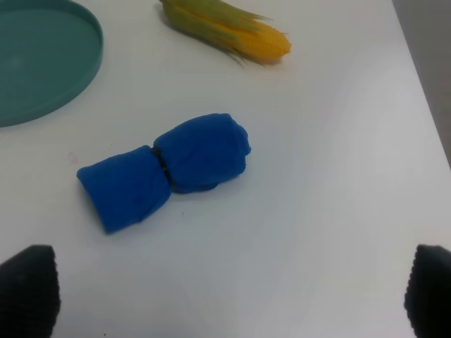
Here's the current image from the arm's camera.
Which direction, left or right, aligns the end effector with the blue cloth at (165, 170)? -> It's left for the blue cloth at (165, 170).
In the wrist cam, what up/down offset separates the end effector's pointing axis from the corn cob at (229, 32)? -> 3.4cm up.
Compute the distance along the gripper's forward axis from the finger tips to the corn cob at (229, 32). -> It's 43.2cm.
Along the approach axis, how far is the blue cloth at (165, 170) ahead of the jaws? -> Roughly 26.3cm.
